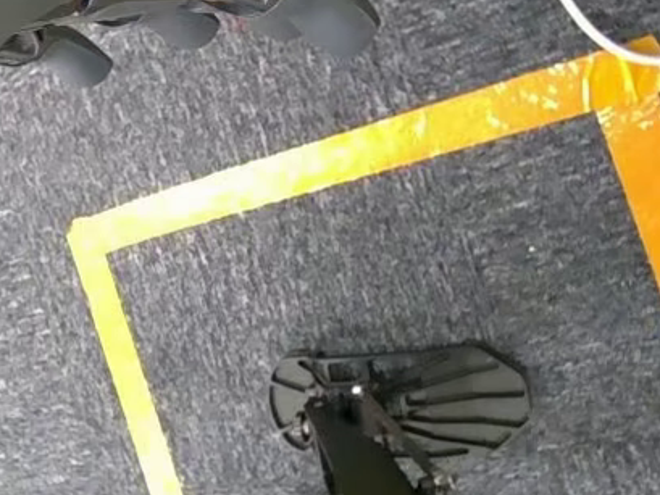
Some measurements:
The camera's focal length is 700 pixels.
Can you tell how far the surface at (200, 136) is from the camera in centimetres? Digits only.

69.5

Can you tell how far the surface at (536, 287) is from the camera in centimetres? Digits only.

65.7

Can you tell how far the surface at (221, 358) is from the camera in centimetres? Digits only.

74.6

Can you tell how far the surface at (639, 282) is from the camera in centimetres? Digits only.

63.6

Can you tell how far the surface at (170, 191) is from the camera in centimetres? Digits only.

71.2

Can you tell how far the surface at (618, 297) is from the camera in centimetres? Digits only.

64.3

